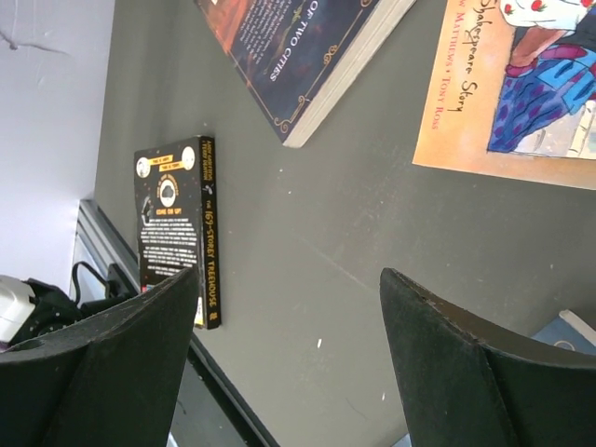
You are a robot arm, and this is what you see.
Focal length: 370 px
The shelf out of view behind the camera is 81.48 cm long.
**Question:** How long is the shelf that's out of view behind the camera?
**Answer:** The shelf is 81.48 cm long.

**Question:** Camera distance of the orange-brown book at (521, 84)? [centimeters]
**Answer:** ~17.5 cm

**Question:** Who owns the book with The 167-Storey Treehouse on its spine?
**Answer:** Can't tell from the photo.

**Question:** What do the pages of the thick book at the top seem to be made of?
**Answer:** They seem to be made of paper.

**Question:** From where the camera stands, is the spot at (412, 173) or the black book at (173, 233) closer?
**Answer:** the spot at (412, 173)

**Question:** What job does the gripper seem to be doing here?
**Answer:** It seems to be picking up or arranging books on a grey surface.

